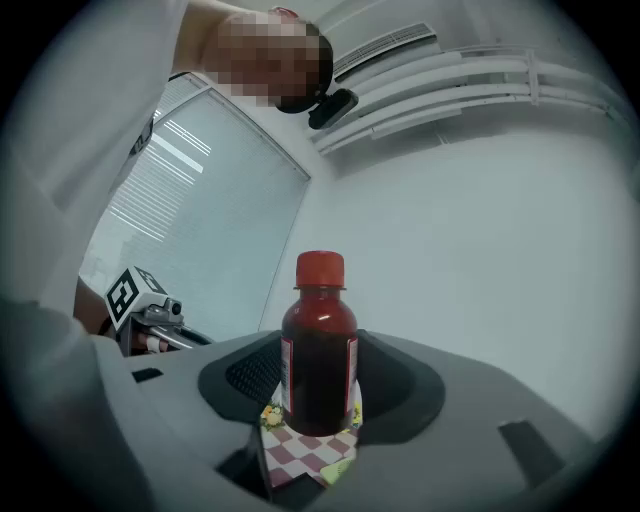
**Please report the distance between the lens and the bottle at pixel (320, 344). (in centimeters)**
Estimated at 8.4 cm.

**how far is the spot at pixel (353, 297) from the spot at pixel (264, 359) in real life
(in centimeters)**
It comes to 80.6 cm.

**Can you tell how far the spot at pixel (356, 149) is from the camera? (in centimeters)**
Looks like 130.9 cm.

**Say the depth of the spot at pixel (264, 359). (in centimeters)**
Approximately 7.7 cm.

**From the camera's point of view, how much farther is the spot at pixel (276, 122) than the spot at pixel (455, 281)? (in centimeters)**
Depth difference is 35.8 cm.

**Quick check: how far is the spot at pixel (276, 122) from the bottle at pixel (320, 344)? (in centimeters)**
approx 138.7 cm

